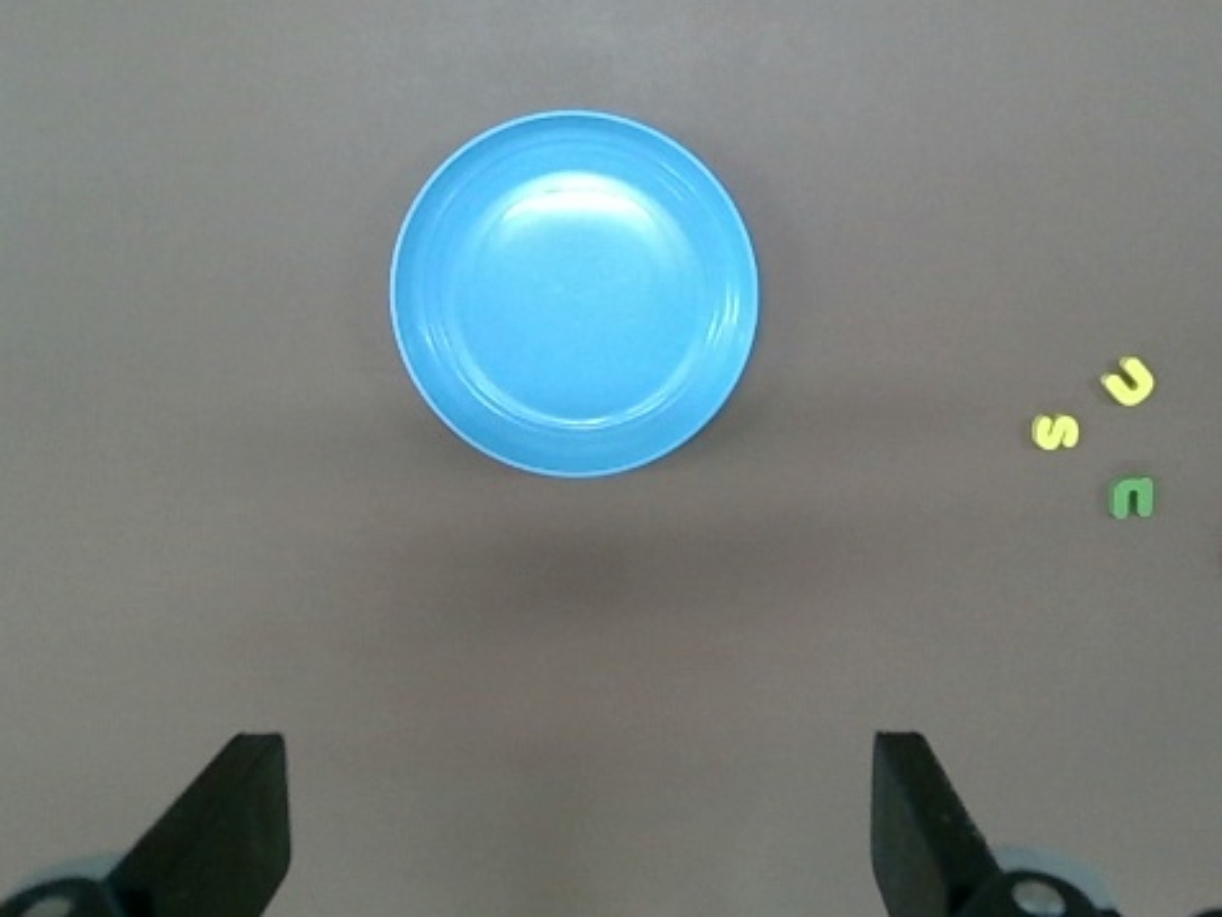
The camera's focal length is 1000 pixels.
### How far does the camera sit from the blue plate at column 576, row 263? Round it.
Its depth is about 55 cm.

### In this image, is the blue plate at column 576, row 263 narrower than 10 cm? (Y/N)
N

